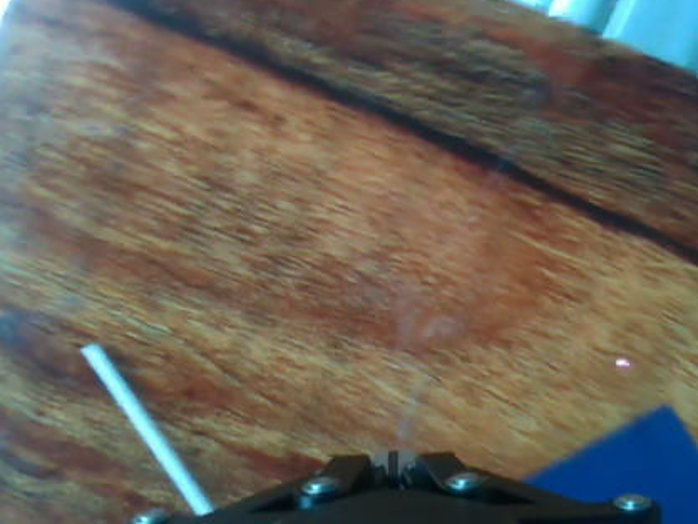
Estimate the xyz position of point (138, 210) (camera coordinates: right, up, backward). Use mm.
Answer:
(-91, 23, -336)

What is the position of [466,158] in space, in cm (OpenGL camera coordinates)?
(4.7, 4.2, -30.2)

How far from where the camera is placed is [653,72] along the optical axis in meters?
0.282

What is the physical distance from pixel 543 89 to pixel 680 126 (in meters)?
0.054

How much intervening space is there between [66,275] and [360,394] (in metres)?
0.142

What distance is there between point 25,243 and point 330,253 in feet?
0.453

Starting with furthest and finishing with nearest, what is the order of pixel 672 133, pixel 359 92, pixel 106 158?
pixel 106 158 → pixel 359 92 → pixel 672 133

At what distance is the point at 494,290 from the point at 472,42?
0.100 metres

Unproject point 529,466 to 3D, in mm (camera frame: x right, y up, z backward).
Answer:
(77, -88, -320)

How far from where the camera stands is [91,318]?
350mm

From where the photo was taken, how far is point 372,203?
12.36 inches

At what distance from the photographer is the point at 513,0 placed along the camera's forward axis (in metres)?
0.288

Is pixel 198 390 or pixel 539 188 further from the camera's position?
pixel 198 390

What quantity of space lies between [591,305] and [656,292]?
26 millimetres

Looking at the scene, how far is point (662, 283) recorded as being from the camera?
29.5 cm

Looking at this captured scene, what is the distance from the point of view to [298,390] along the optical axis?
0.337 meters

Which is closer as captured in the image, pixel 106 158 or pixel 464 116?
pixel 464 116

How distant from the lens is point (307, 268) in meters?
0.325

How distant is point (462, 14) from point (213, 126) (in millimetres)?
113

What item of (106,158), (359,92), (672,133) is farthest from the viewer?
(106,158)

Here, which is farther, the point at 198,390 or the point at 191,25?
the point at 198,390

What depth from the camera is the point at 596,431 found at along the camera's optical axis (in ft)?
1.021

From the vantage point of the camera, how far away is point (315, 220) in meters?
0.320
